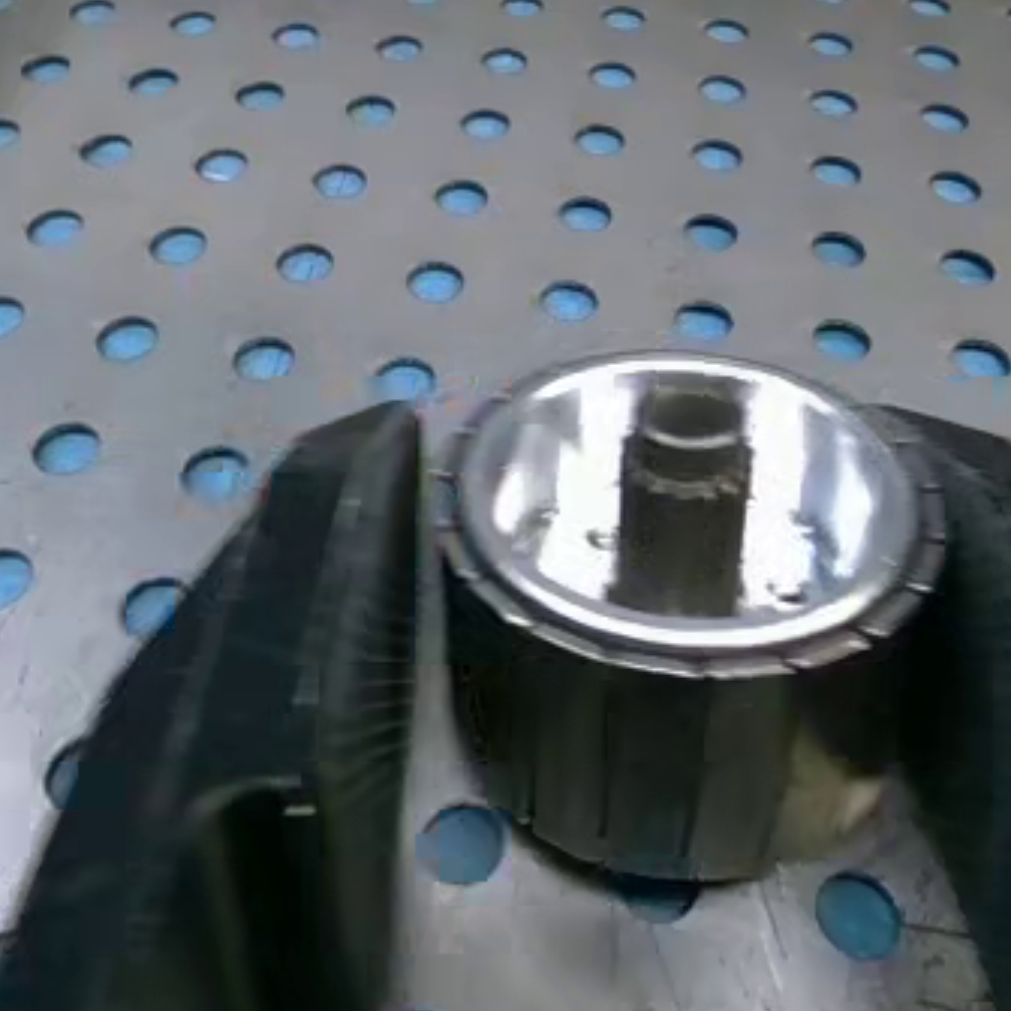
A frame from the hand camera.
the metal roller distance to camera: 9 cm
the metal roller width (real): 3 cm
